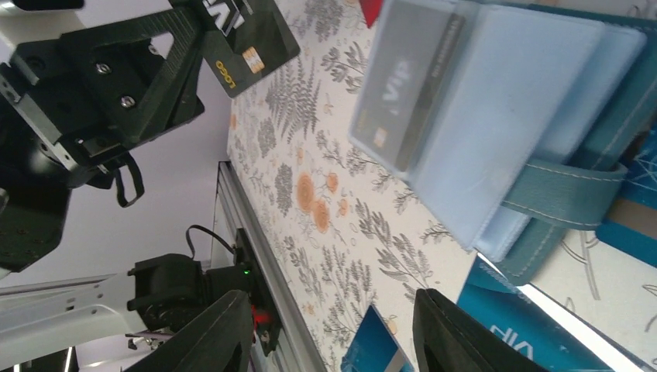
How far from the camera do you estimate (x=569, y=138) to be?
4.52 inches

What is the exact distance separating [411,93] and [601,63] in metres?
0.089

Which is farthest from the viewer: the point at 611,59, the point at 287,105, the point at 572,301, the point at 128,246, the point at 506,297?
the point at 128,246

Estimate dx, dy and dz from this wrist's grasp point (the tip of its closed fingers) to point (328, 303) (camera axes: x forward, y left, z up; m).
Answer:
(0.207, 0.003, -0.070)

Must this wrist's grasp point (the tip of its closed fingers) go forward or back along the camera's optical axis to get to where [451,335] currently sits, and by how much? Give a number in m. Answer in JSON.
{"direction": "back", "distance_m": 0.026}

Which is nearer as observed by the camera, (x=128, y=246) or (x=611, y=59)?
(x=611, y=59)

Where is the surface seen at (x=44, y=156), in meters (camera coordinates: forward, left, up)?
(0.246, 0.213, 0.024)

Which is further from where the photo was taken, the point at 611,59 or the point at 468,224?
the point at 468,224

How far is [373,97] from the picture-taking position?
8.29 inches

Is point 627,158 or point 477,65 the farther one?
point 477,65

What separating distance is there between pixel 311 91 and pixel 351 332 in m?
0.220

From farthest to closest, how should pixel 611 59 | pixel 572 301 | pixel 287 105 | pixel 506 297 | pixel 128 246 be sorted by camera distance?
pixel 128 246 > pixel 287 105 > pixel 506 297 > pixel 572 301 > pixel 611 59

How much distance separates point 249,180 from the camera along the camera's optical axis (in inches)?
20.48

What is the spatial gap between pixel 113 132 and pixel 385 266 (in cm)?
19.3

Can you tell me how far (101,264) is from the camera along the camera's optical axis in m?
0.697

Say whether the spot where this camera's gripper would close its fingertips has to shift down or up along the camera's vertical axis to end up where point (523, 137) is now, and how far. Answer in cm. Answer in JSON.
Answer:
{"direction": "up", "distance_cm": 5.4}

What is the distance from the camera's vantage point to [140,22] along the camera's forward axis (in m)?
0.173

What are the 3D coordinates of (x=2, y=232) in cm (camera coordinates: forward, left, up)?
(25.7, 25.5, -3.4)

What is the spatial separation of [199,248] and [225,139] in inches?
11.02

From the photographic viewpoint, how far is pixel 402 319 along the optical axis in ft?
0.707

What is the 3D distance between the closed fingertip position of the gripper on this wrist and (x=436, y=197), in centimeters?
9.5

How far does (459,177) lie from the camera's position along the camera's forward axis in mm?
155

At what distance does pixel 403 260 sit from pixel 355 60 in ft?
0.498

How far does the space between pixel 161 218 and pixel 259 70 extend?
638mm

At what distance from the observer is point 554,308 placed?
13.4 cm

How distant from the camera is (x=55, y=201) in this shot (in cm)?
26.8

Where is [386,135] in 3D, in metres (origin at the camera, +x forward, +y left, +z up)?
(0.203, -0.035, 0.033)
